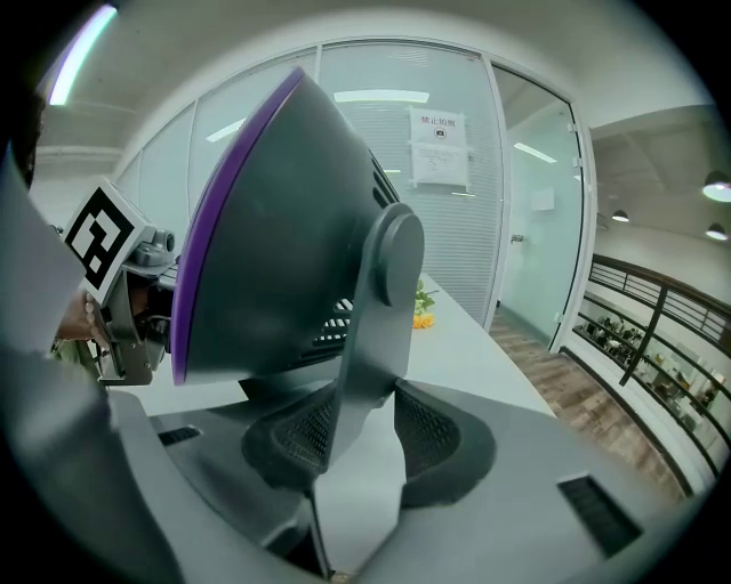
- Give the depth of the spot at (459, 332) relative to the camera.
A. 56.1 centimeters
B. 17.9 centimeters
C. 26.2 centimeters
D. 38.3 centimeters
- D
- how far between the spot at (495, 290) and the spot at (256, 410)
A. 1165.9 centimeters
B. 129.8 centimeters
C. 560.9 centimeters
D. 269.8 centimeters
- B
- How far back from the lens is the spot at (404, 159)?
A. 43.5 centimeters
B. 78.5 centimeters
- B
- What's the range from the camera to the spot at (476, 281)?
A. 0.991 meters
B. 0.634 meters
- A
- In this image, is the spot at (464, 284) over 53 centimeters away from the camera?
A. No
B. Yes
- B
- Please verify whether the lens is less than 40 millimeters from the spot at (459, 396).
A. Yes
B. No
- B
